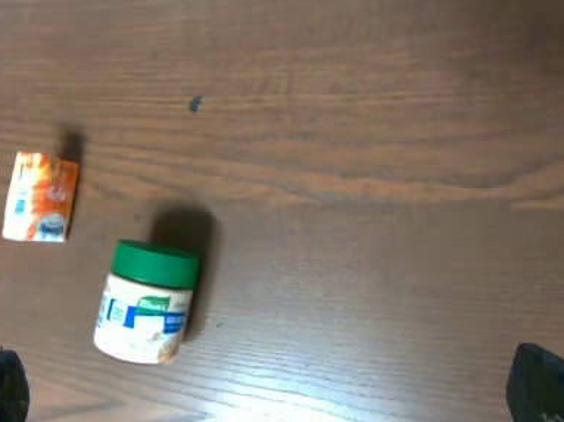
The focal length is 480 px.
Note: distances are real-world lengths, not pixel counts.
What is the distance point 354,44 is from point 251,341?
25.4cm

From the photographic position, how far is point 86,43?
447 millimetres

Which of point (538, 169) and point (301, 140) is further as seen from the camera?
point (301, 140)

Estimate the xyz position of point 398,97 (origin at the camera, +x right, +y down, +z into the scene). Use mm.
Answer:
(90, -88, 375)

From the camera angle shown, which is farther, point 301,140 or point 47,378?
point 47,378

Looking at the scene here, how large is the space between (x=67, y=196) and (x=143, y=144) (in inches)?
3.32

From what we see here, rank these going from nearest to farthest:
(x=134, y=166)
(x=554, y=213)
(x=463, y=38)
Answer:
(x=554, y=213), (x=463, y=38), (x=134, y=166)

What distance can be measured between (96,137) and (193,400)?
0.251 meters

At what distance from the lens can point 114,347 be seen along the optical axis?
13.49 inches

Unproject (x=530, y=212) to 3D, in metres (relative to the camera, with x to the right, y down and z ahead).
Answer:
(0.177, 0.001, 0.347)

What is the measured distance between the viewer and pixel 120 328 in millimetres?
341

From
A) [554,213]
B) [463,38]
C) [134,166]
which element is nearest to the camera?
[554,213]

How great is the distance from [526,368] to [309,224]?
0.295 metres

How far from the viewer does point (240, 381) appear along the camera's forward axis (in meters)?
0.386

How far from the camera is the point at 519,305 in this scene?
0.344 metres

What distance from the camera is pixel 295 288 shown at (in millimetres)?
382

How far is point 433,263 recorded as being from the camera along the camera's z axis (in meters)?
0.359

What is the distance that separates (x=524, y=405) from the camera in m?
0.090

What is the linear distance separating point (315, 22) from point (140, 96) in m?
0.167

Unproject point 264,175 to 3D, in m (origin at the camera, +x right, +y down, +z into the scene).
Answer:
(-0.015, -0.029, 0.395)

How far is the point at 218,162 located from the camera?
406mm

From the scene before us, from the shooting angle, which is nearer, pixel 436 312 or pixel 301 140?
pixel 436 312

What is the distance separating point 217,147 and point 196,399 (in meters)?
0.213
